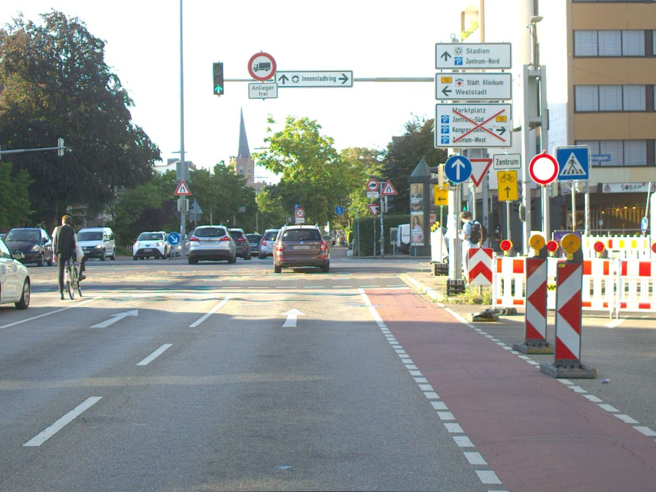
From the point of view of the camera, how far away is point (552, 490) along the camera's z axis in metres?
8.37

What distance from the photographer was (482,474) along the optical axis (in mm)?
8914

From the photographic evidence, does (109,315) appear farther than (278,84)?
No

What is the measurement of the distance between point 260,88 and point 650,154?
4151 centimetres

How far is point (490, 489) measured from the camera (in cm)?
838

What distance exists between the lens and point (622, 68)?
237 ft

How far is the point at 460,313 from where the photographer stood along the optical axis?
26.0 metres

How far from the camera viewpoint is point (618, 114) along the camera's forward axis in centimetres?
7219

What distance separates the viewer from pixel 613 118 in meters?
72.3

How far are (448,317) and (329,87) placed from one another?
11.7m

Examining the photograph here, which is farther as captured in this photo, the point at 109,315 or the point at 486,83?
the point at 486,83

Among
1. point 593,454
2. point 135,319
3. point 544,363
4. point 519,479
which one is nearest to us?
point 519,479

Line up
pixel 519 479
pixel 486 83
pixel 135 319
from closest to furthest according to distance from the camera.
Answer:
pixel 519 479 → pixel 135 319 → pixel 486 83

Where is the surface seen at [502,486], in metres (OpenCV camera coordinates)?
(1.04, 1.43, 8.44)

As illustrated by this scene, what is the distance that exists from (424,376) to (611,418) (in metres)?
3.52

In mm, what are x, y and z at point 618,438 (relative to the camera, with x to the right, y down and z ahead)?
(2159, 1423, 10468)

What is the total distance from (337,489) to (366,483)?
0.30 metres

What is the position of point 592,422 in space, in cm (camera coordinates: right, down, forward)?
(213, 142, 1137)

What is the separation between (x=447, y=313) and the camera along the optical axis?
84.9ft

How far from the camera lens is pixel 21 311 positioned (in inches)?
1029

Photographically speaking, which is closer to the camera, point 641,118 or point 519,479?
point 519,479

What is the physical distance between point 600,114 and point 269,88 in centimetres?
4013

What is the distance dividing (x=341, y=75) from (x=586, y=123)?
3903cm
